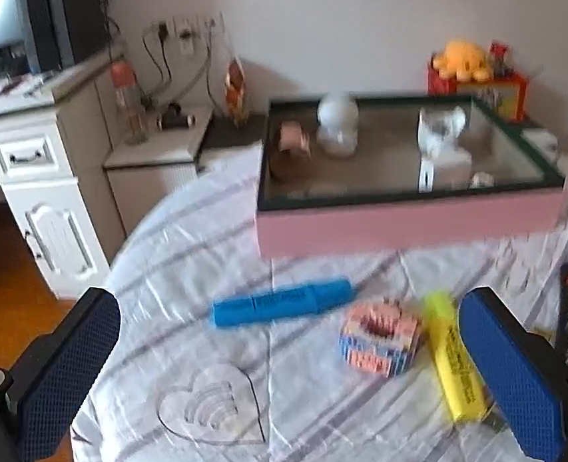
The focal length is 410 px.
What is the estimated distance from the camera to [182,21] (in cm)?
124.6

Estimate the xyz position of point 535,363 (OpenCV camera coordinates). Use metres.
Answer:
(0.054, 0.031, 0.074)

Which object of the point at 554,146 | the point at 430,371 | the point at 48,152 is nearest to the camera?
the point at 430,371

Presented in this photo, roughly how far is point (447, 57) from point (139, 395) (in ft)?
4.367

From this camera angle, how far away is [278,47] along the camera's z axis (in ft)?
4.300

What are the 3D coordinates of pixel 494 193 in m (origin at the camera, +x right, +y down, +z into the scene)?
(0.177, -0.027, 0.312)

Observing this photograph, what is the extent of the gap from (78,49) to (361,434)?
1.219m

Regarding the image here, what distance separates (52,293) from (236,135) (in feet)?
2.907

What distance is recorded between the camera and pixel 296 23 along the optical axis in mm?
1262

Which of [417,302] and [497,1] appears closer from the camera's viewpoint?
[417,302]

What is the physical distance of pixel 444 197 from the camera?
0.314 metres

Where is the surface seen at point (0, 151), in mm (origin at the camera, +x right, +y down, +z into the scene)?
(-793, -192, 935)

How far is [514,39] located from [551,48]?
7.88 inches

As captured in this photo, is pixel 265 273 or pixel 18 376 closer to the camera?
pixel 18 376

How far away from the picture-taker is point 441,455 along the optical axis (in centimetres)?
19.5

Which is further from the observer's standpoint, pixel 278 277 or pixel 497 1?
pixel 497 1

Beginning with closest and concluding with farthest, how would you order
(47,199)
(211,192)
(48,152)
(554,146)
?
1. (211,192)
2. (48,152)
3. (47,199)
4. (554,146)

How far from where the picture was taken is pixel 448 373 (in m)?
0.232

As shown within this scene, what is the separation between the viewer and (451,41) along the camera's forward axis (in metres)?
1.289

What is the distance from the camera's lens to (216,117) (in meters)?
1.427

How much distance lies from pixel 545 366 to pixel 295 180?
0.377m

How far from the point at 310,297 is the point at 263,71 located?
1.232m

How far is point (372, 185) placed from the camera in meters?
0.423
